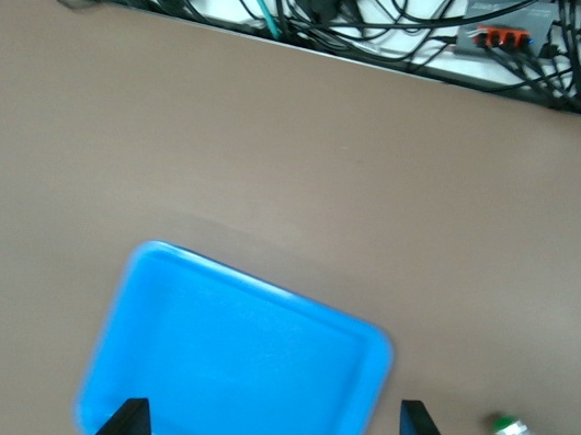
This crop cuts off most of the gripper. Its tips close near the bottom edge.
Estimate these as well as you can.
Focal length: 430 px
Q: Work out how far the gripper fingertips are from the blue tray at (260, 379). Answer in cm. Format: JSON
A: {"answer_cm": 36.9}
